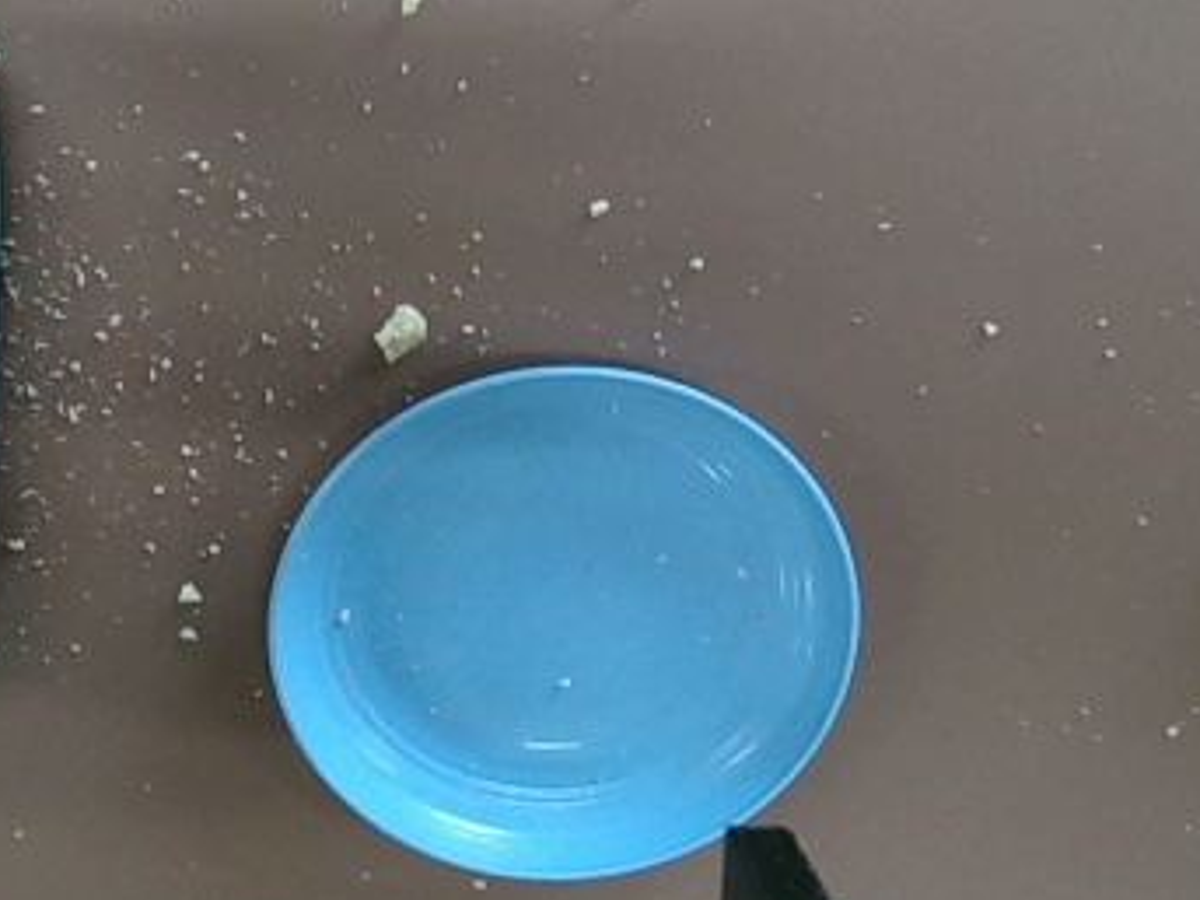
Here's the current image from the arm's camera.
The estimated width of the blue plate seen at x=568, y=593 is 199 mm.
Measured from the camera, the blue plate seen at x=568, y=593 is 471 mm away.
